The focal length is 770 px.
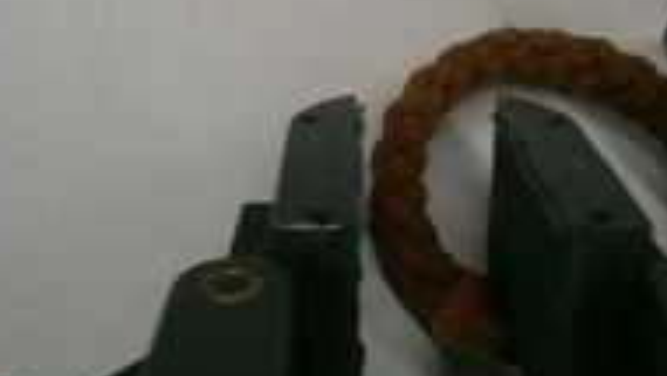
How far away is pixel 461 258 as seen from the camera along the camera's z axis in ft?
0.36

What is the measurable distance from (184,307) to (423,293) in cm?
4.7

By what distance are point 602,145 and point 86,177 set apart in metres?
0.08

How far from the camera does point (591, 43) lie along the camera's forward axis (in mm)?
114

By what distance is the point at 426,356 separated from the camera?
0.11 m

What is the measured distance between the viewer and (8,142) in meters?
0.12

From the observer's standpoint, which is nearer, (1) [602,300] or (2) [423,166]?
(1) [602,300]

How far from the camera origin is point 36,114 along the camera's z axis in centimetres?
12.1

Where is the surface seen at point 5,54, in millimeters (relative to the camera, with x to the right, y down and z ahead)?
(-54, -22, 125)

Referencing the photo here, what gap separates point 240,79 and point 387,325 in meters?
0.04

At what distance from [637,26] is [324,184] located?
0.07m

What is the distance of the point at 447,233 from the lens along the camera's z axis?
112 mm

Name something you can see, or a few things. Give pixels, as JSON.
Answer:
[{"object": "brown braided ring", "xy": [545, 61]}]

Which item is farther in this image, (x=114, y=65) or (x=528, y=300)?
(x=114, y=65)

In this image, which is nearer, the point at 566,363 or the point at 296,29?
the point at 566,363

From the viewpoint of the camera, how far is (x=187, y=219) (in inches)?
4.49

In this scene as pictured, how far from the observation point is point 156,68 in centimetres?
12.3

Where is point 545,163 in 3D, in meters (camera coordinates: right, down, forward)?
(0.022, -0.003, 0.077)
